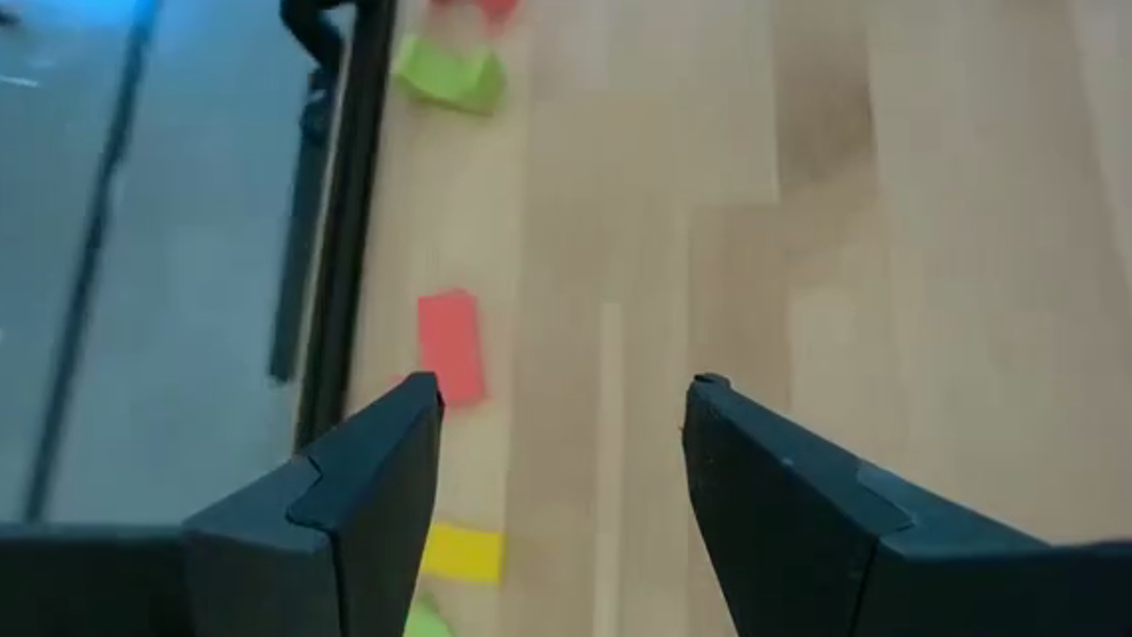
<question>Reading the picture upward from its lower edge, which comes last, the red block @ (449, 346) or the yellow block @ (456, 556)?</question>
<answer>the red block</answer>
<question>Starting a slow upward pan at the bottom of the picture, which would a viewer see before the other: the yellow block @ (456, 556) or the red block @ (449, 346)?</question>
<answer>the yellow block</answer>
